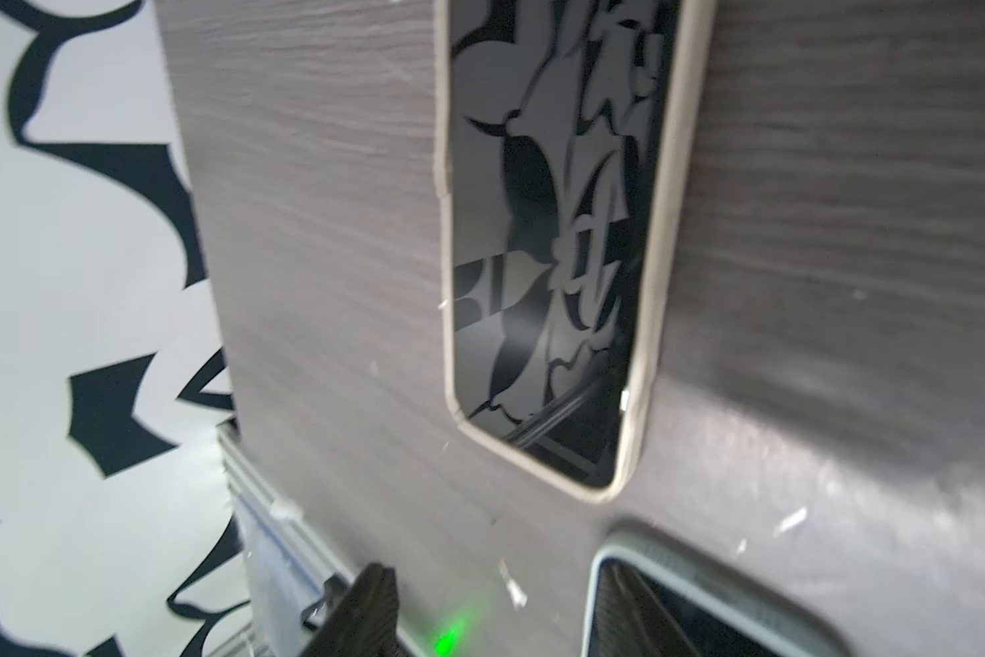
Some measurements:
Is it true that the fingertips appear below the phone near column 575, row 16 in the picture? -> Yes.
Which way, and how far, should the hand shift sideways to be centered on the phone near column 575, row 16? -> 0.6 inches right, more or less.
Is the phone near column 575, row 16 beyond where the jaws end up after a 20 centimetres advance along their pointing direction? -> No.
